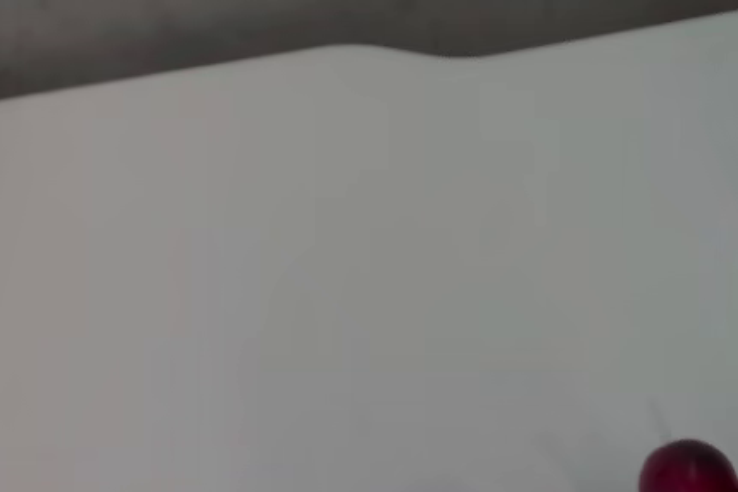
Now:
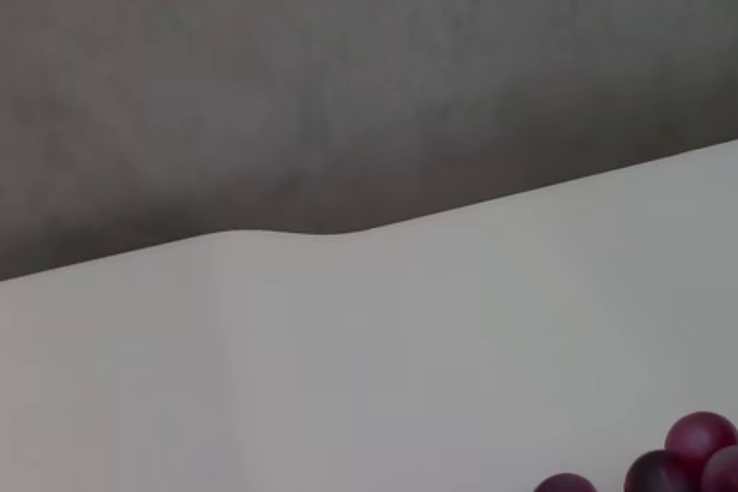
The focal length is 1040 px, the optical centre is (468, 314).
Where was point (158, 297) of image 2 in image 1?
[278, 111]
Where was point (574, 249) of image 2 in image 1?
[707, 93]
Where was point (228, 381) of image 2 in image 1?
[349, 206]
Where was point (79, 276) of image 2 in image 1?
[198, 82]
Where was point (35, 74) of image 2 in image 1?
out of view
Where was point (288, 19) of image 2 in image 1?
out of view
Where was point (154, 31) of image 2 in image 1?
out of view
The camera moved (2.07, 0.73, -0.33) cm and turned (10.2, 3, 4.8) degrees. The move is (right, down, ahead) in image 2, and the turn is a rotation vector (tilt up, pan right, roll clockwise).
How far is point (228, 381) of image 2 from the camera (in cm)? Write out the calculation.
Match in image 1: (349, 206)
Lens distortion: small
Corrected for the turn = (349, 206) rotated by (-10.2, -3, -4.8) degrees = (293, 404)
Disparity in x = 293 − 228 = 65 px
Pixels from centre = 293 − 468 = -175 px
Depth = (focal length × move right − pixels from centre × move ahead) ÷ disparity = (1040 × 2.07 − (-175) × (-0.33)) ÷ 65 = (2152.8 − 57.75) ÷ 65 = 2095.05 ÷ 65 = 32.2 cm
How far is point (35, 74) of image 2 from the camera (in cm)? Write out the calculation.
Match in image 1: out of view, so can't triangulate
Depth by eye ≈ 36.2 cm
